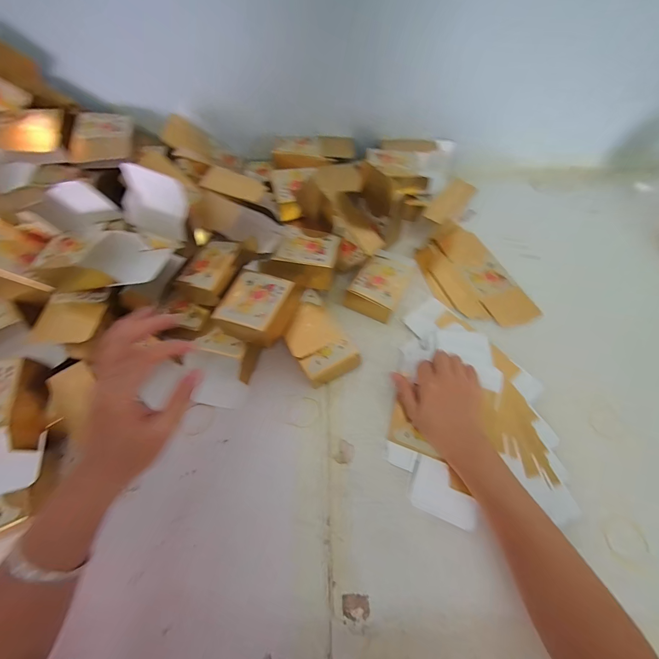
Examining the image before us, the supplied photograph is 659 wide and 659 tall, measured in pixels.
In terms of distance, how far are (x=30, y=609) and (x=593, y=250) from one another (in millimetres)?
810

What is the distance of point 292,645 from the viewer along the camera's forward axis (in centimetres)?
29.4

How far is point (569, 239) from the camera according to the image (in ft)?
1.813

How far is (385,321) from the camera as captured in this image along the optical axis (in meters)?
0.453

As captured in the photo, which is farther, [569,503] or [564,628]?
[569,503]

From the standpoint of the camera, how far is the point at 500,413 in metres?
0.376

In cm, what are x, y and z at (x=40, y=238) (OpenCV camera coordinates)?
(-38.9, -12.3, 42.3)

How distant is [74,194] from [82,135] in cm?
10.9

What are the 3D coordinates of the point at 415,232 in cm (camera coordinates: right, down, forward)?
(14.5, -16.3, 52.8)

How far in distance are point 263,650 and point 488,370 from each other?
37.9 centimetres

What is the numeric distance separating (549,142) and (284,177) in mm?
503

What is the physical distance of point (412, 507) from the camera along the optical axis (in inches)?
13.53

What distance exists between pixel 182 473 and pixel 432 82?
0.783 meters

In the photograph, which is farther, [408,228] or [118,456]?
[408,228]

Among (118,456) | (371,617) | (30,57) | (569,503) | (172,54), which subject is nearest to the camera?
(118,456)

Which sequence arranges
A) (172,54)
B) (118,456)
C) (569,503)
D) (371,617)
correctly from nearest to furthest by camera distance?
(118,456)
(371,617)
(569,503)
(172,54)

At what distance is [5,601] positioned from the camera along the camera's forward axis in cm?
23.7

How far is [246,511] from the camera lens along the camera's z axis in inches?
14.10

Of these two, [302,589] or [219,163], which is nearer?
[302,589]

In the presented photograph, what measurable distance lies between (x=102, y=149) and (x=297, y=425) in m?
0.472

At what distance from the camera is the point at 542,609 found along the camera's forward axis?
275 mm

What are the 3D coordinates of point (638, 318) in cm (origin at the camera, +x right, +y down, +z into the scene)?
(46.1, -1.7, 46.9)

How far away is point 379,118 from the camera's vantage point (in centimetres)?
62.0
